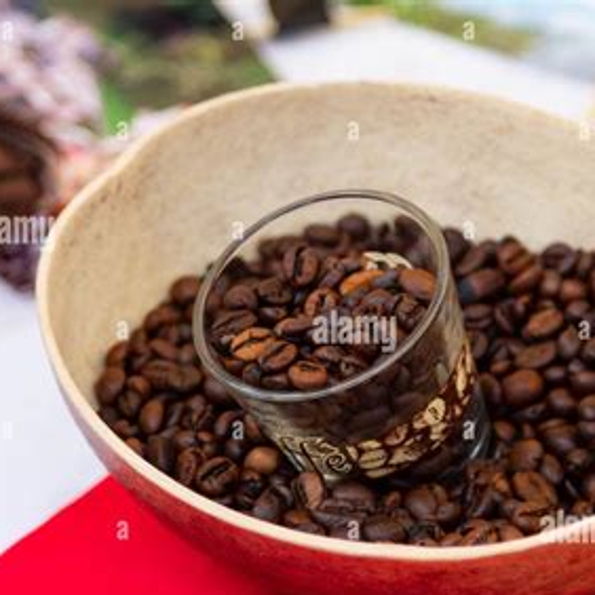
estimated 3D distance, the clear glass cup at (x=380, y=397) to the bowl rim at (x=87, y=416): 7 cm
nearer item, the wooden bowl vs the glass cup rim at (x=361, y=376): the glass cup rim
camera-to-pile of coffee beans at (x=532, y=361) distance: 57 cm
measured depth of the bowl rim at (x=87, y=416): 51 cm
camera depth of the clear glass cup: 51 cm
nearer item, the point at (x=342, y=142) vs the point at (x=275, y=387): the point at (x=275, y=387)
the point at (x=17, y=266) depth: 65 cm
